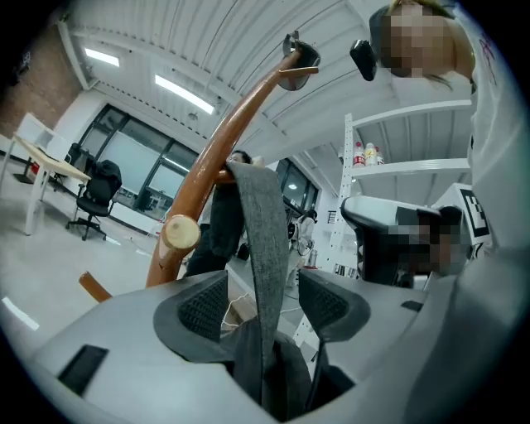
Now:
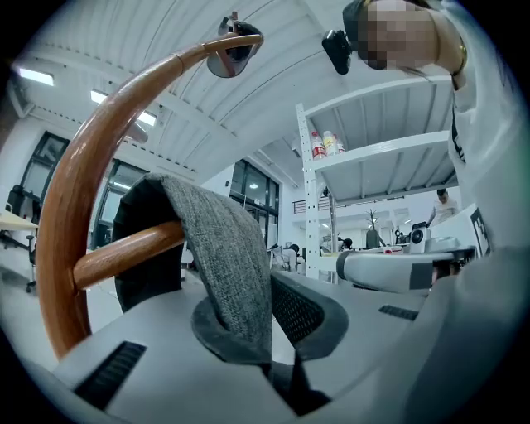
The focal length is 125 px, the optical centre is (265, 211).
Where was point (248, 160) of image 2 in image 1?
[293, 160]
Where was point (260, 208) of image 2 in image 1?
[294, 209]
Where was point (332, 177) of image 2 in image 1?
[368, 187]
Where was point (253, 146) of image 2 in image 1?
[300, 148]
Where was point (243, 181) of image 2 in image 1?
[284, 180]
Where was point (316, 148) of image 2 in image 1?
[357, 157]
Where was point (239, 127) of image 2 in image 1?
[290, 128]
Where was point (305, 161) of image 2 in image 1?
[344, 168]
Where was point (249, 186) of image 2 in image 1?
[288, 186]
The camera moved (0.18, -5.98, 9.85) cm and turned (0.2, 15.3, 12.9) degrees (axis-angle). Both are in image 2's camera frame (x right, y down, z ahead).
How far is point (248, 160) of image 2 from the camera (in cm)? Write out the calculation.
Match in image 1: (293, 160)
Lens distortion: small
With the camera's turn undone = (293, 160) rotated by (-0.2, -15.3, -12.9) degrees = (248, 160)
Parallax in x = 248 − 248 = 0 px, too small to triangulate
Depth by eye ≈ 503.1 cm
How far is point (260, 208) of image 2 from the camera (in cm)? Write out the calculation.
Match in image 1: (294, 209)
Lens distortion: small
With the camera's turn undone = (294, 209) rotated by (-0.2, -15.3, -12.9) degrees = (259, 207)
Parallax in x = 259 − 260 = -1 px, too small to triangulate
Depth by eye ≈ 563.9 cm
